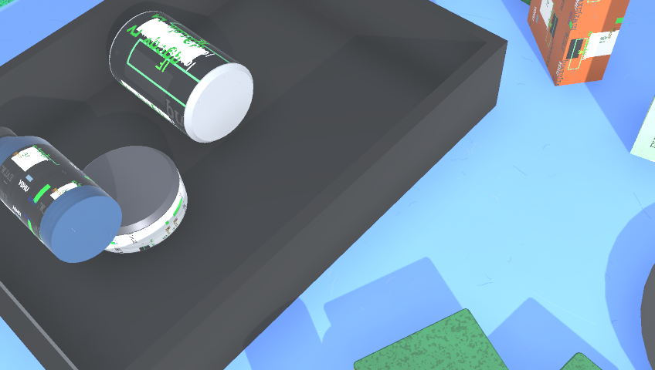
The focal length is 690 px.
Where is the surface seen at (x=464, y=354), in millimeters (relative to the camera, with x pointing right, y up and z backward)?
(87, -108, -441)

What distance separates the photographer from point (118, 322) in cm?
50.3

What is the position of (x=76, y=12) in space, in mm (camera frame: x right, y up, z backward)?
(-260, 179, -719)

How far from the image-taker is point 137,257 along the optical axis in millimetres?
535

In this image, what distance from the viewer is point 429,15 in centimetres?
57.1

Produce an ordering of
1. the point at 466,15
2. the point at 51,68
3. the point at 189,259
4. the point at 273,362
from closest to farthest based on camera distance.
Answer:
1. the point at 273,362
2. the point at 189,259
3. the point at 51,68
4. the point at 466,15

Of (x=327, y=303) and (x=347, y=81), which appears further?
(x=347, y=81)

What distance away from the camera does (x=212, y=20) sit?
692 mm

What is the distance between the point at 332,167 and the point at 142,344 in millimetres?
203

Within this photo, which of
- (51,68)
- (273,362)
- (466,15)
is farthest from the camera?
(466,15)

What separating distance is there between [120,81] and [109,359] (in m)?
0.24

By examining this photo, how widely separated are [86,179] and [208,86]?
0.12 metres

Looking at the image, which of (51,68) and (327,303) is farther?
(51,68)

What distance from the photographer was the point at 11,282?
1.738ft

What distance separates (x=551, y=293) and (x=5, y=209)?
43.6 centimetres

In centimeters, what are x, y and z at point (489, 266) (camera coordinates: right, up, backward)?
(12.0, -6.0, -51.2)

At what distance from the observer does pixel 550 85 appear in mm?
613

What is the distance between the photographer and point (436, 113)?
1.691ft

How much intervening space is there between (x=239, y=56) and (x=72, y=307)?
0.28m

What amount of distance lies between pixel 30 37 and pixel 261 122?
27.7 centimetres

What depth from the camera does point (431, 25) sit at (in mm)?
578

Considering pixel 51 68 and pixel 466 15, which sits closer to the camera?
pixel 51 68

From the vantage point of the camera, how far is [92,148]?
604 millimetres
